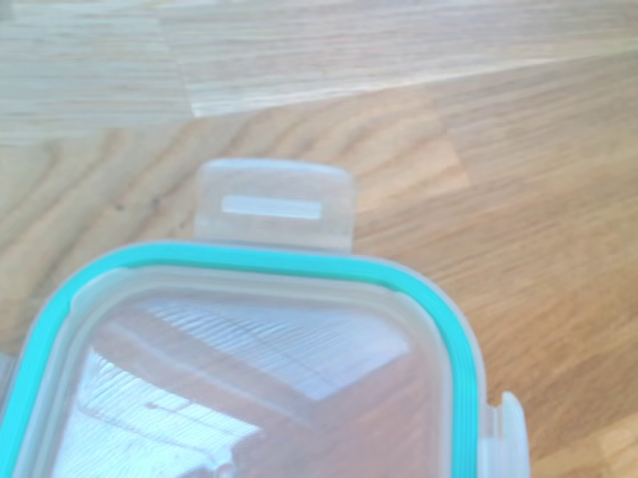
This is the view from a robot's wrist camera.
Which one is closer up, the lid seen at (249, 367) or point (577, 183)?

The lid seen at (249, 367).

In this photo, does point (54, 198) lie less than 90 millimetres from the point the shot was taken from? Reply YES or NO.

NO.

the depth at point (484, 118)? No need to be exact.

265 millimetres.

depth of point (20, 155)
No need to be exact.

200 millimetres.

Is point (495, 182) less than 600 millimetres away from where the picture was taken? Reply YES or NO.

YES.

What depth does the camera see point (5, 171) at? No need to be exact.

196 millimetres.

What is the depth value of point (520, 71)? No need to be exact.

284 millimetres.

